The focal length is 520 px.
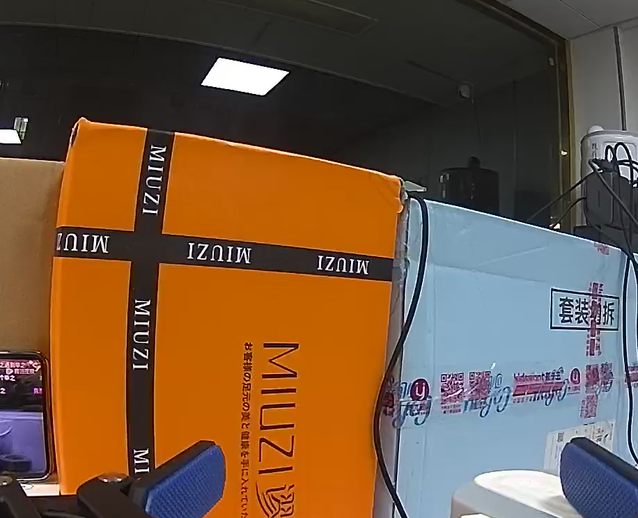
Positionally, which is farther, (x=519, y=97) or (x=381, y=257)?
(x=519, y=97)

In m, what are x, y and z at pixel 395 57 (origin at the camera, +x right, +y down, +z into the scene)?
(0.494, -1.427, 3.457)

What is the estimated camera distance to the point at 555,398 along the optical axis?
1.455 ft

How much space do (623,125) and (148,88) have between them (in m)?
3.21

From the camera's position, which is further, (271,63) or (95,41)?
(271,63)

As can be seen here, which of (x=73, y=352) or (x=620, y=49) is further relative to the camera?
(x=620, y=49)

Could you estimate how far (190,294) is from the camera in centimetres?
27.7

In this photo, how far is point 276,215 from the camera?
11.91 inches

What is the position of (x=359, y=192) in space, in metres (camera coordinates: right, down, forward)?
(0.025, -0.043, 0.332)

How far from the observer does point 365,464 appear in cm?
33.5

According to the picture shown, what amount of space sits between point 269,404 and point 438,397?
0.14 metres

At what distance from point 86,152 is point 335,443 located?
0.23 meters

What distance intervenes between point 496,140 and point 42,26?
3.23 m

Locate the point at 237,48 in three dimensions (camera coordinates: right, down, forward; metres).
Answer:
(-0.604, -1.484, 3.446)

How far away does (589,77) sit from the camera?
2.81 metres

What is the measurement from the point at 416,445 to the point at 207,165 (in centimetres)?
24.1

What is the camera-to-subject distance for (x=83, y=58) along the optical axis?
322.6 cm

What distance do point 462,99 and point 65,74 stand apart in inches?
118.08

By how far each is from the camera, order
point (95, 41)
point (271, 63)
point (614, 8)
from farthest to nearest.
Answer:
point (271, 63)
point (95, 41)
point (614, 8)

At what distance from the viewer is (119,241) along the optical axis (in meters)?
0.26

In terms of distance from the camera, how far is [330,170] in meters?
0.32

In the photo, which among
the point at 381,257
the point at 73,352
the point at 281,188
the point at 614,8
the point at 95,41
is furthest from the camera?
the point at 95,41

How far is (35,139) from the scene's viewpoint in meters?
3.29
